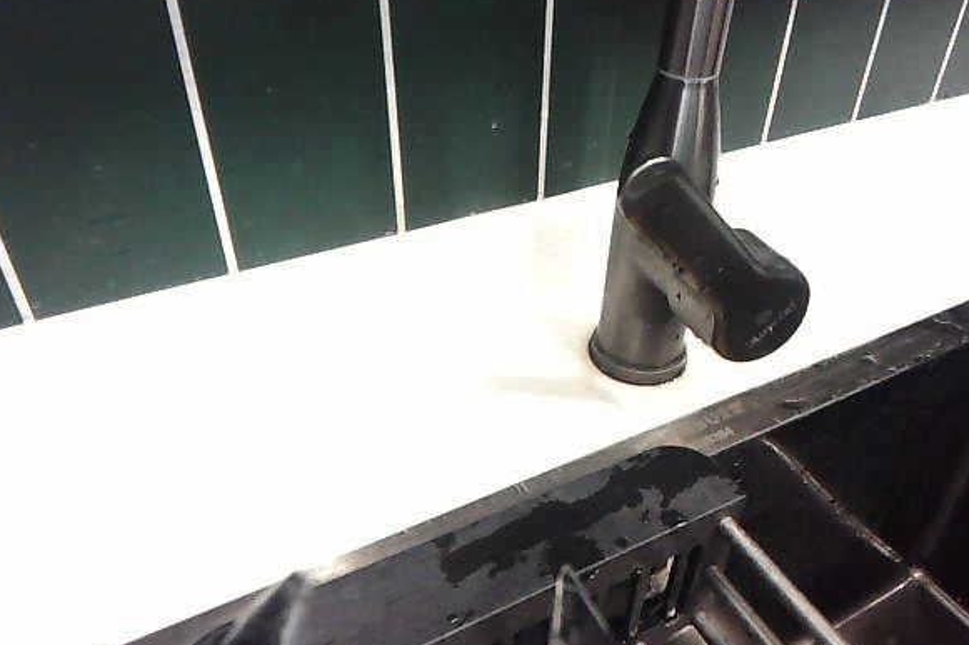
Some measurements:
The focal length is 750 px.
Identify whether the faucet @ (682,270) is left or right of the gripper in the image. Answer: Right for the faucet @ (682,270).
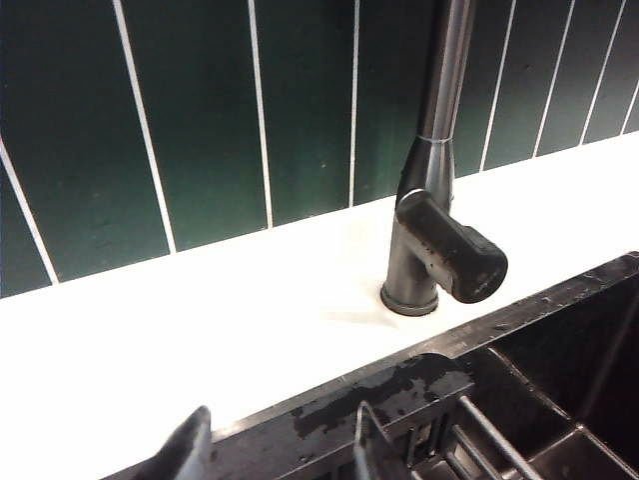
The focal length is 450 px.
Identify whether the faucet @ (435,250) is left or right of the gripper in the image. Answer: Right for the faucet @ (435,250).
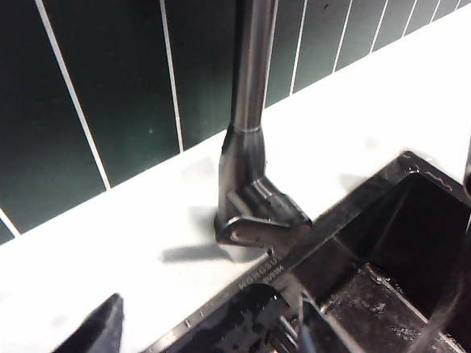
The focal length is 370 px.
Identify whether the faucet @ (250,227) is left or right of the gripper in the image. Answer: Right for the faucet @ (250,227).
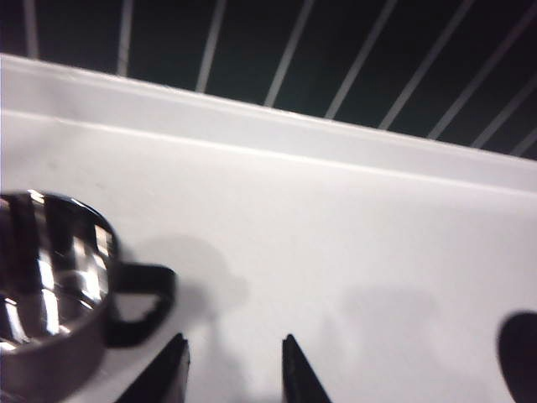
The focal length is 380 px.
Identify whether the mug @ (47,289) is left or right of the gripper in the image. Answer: Left for the mug @ (47,289).
